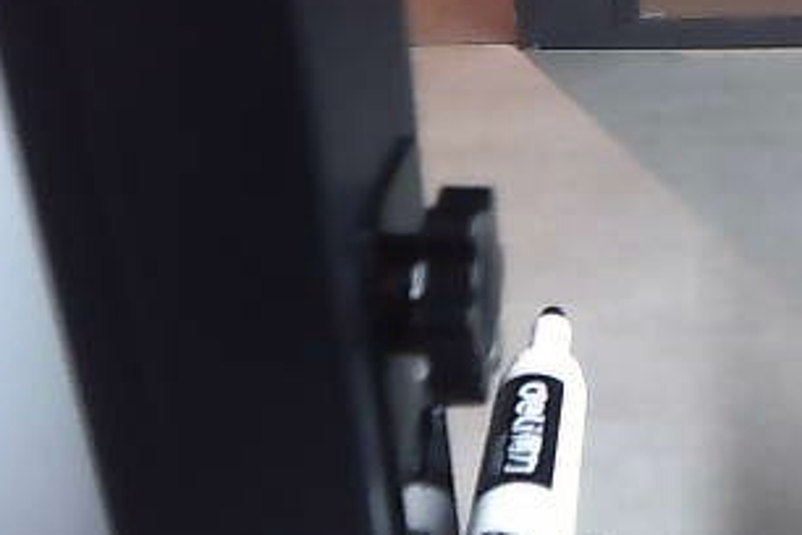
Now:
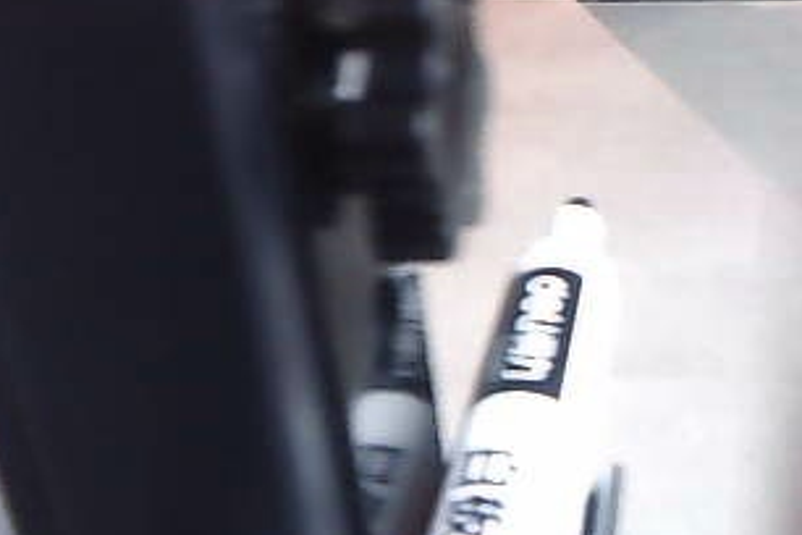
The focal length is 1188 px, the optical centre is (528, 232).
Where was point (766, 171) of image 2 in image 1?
[704, 216]
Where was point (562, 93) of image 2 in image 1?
[504, 140]
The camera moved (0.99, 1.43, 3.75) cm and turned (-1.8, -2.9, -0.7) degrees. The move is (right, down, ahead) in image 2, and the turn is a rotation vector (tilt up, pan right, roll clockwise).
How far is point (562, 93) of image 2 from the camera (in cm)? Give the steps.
Same point in image 1: (504, 140)
Lens distortion: small
Without the rotation = (504, 140) rotated by (1.8, 2.9, 0.7) degrees = (566, 102)
Parallax in y = 102 − 93 = 9 px, too small to triangulate
Estimated depth ≈ 247.5 cm
